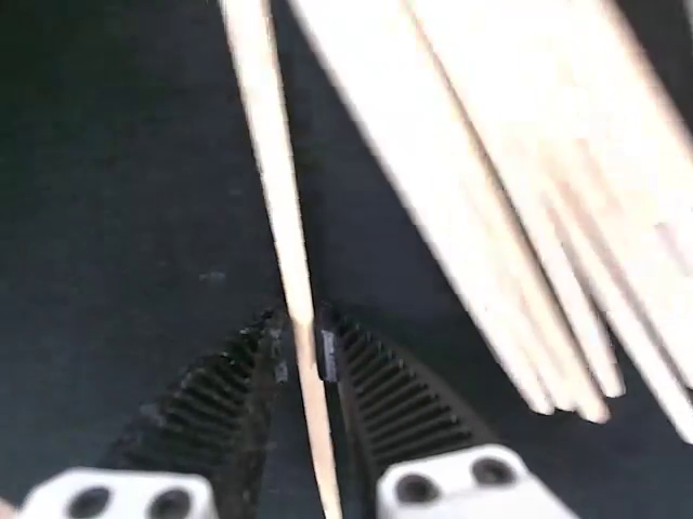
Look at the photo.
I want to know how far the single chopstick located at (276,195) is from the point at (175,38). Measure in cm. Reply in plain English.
Looks like 3.6 cm.
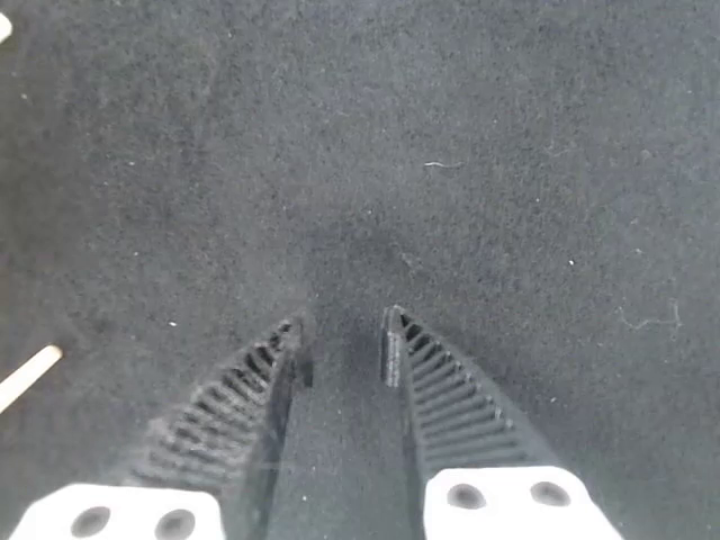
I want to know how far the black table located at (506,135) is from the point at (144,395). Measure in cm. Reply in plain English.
Looks like 12.0 cm.
